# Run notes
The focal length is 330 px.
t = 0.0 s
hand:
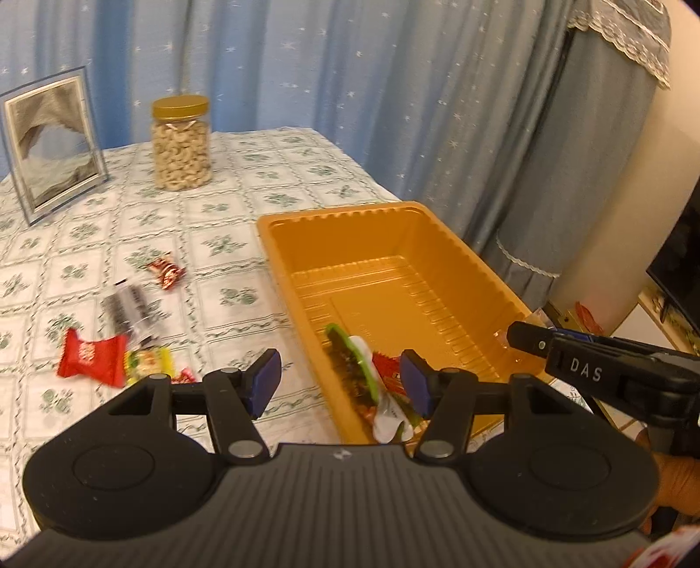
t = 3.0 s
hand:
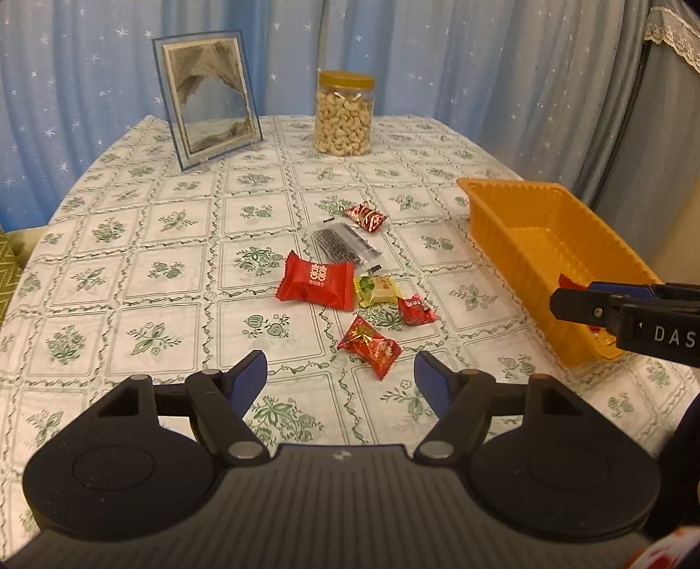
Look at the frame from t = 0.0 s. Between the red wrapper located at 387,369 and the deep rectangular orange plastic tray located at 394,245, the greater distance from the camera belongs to the deep rectangular orange plastic tray.
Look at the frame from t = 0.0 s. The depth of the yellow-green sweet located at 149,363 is 0.233 metres.
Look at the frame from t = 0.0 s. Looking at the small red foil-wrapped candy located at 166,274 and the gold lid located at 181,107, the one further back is the gold lid.
